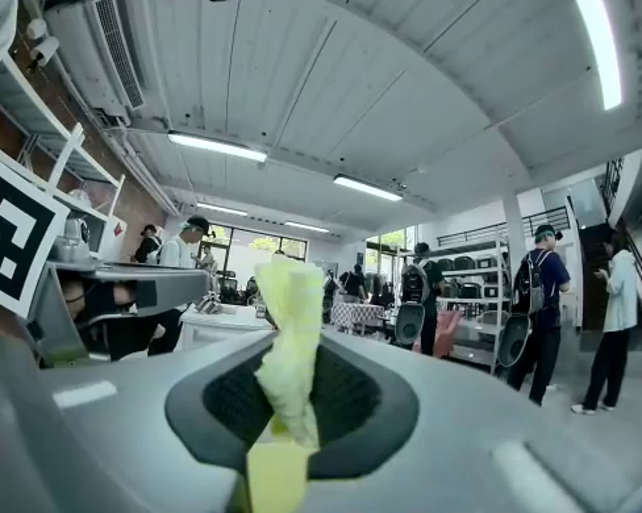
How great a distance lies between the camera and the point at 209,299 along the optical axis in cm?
131.8

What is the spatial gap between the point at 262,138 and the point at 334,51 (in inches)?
57.73

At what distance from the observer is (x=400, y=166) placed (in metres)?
2.62

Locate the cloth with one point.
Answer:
(283, 349)

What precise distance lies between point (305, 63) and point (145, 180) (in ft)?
10.93

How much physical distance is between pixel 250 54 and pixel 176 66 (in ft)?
2.56

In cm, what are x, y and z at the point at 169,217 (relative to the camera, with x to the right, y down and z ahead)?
(-375.9, -88.6, 402.7)

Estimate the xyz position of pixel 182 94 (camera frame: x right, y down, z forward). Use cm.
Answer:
(-148.0, -173.7, 140.2)

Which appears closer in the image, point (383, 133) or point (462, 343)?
point (383, 133)

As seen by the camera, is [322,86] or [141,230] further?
[141,230]

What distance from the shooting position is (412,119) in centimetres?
174.4

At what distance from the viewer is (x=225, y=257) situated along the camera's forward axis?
4.46 metres

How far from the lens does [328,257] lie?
16.795ft

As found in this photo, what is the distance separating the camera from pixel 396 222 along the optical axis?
4.51 meters

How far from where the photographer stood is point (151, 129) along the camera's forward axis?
5.489 feet

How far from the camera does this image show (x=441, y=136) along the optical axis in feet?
6.25

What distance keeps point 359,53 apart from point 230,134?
6.084 ft

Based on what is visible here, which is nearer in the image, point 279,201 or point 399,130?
point 399,130
